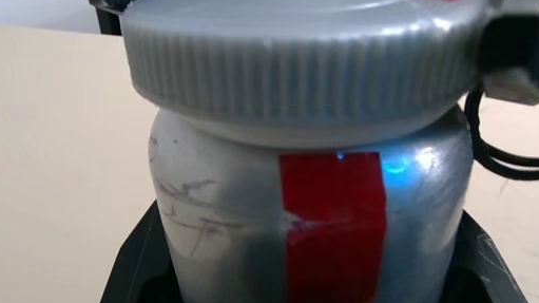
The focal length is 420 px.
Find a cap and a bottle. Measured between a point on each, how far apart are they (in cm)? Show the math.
Cap: at (307, 49), depth ≈ 5.0 cm
Bottle: at (307, 80), depth ≈ 5.2 cm
Difference across the image ≈ 0.3 cm
Depth difference = 5.2 - 5.0 = 0.2 cm
Total distance = sqrt(difference across the image^2 + depth difference^2) = sqrt(0.3^2 + 0.2^2) = 0.4 cm
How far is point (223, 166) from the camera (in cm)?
6.2
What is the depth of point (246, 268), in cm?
6.5
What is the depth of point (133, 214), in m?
0.289
